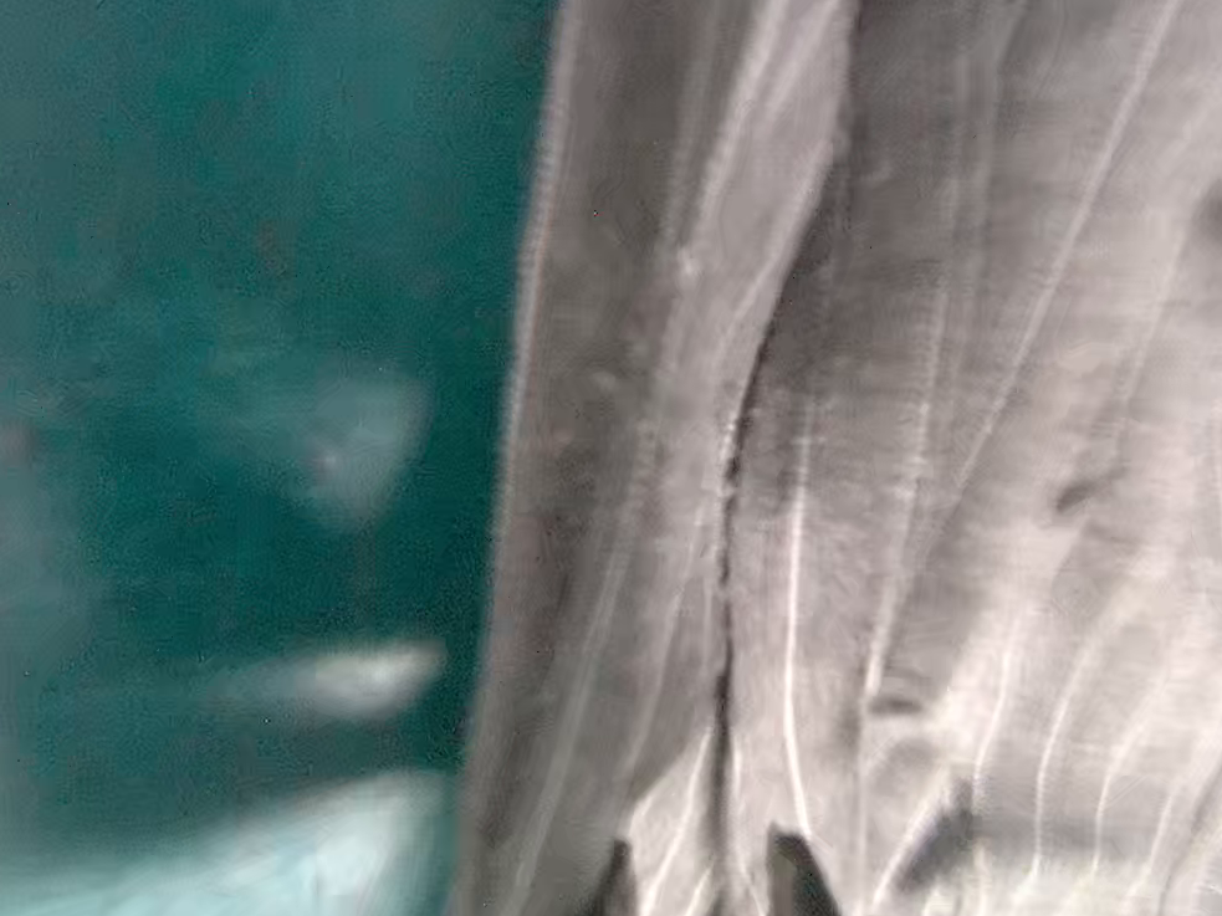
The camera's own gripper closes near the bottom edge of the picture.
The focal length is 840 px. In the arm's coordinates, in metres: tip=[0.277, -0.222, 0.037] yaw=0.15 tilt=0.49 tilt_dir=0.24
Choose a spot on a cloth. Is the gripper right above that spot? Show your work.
Cloth: pixel (1140, 82)
Spot straight below the gripper: (635, 799)
Offset right in the image: about 0.056 m
Offset up in the image: about 0.080 m
Image right, in the arm's axes = (cos(yaw), sin(yaw)) = (cos(0.15), sin(0.15)) = (0.989, 0.149)
Image up, in the arm's axes = (-sin(yaw), cos(yaw)) = (-0.149, 0.989)
Move = offset right * image right + offset up * image up = 0.056 * (0.989, 0.149) + 0.080 * (-0.149, 0.989) = (0.043, 0.087) m
New position = tip + move = (0.277, -0.222) + (0.043, 0.087) = (0.320, -0.135) m
Distance to move = sqrt(0.043^2 + 0.087^2) = 0.097 m
Lined up (within 0.02 m)? 0.097 >= 0.02, so no
